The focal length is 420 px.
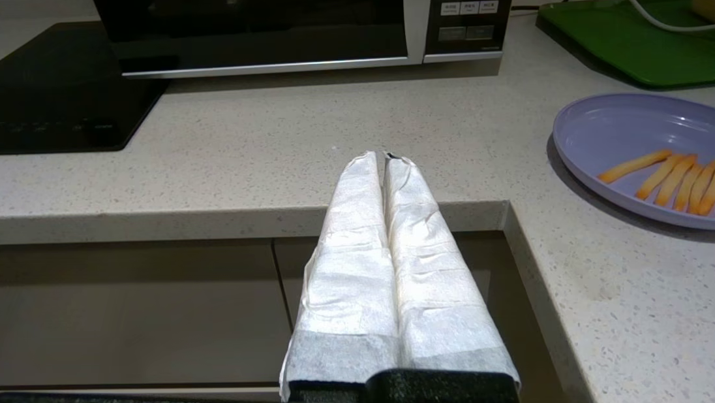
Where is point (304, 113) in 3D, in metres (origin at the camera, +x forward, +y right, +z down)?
(0.505, -0.065, -0.106)

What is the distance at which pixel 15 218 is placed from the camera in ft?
1.249

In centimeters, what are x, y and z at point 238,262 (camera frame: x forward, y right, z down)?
(44.3, -12.7, 6.5)

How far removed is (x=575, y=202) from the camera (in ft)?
1.244

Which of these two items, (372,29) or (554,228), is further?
(372,29)

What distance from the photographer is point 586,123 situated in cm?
44.8

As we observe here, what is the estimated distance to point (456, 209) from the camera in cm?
38.7

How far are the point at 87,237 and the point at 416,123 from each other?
0.360 metres

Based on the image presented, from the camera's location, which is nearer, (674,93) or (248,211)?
(248,211)

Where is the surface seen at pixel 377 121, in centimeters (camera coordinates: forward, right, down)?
(48.8, 2.2, -9.2)

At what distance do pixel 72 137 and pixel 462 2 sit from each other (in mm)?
478

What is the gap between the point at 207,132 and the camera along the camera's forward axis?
0.479 meters

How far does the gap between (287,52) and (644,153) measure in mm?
403

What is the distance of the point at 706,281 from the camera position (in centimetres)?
31.1

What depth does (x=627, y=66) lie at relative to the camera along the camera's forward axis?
0.542 metres

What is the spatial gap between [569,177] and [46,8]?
99.8cm

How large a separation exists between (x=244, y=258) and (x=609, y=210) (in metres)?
0.347

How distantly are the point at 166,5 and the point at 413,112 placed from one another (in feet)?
1.021

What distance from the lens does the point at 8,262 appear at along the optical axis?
17.74 inches

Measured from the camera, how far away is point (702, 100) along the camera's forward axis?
50.1cm
